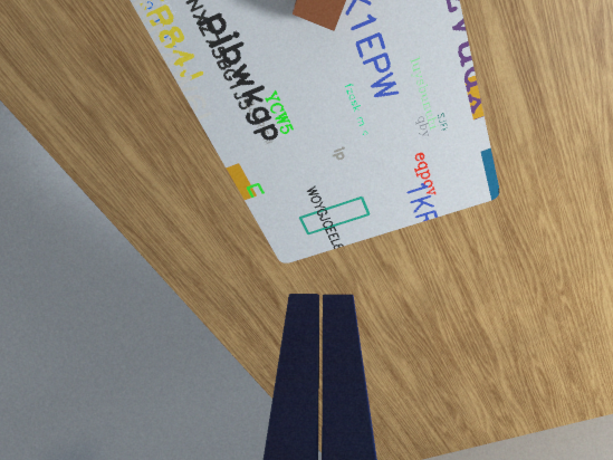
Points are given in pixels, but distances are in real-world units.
Give me the direct distance from the spot at pixel (401, 412) to the spot at pixel (54, 303). -> 135.7 centimetres
Please identify which of the spot at pixel (236, 28) and the spot at pixel (155, 334) is nearest the camera. -> the spot at pixel (236, 28)
How far is it from the spot at pixel (236, 28) over to the spot at pixel (575, 394)? -> 63.6 centimetres
What is the Euclidean distance between the spot at pixel (210, 203) and the spot at pixel (408, 424)? -> 45.5 centimetres
Is the spot at pixel (575, 394) less than 100 centimetres away from where the picture was taken? True or false? -> true
Is the spot at pixel (408, 424) in excess of 140 centimetres from the lens? True or false? -> false
Which one is more in the foreground, the spot at pixel (210, 203) or the spot at pixel (54, 303)? -> the spot at pixel (210, 203)
Report the depth value at the spot at pixel (401, 412). -> 67.8 centimetres
